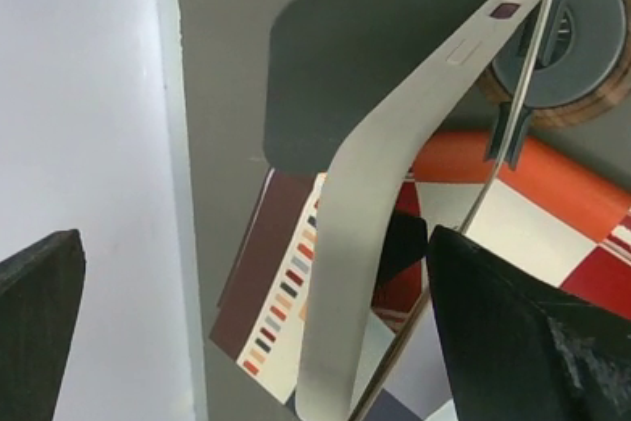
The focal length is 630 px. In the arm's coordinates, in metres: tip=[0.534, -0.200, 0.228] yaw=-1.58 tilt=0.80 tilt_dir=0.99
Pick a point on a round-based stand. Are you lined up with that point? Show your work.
Round-based stand: pixel (601, 52)
Going straight down, the gripper lands at: (459, 111)
Error right in the image ≈ 0.023 m
Error up in the image ≈ 0.006 m
Image right, in the arm's axes = (cos(yaw), sin(yaw)) = (cos(-1.58), sin(-1.58)) = (-0.009, -1.000)
Image up, in the arm's axes = (-sin(yaw), cos(yaw)) = (1.000, -0.009)
Move = error right × image right + error up × image up = 0.023 × (-0.009, -1.000) + 0.006 × (1.000, -0.009) = (0.006, -0.023) m
Goal = tip + move = (0.534, -0.200) + (0.006, -0.023) = (0.540, -0.223) m
Length of the move = √(0.006² + (-0.023)²) = 0.024 m
Lined up (within 0.02 m)? 0.024 ≥ 0.02, so no
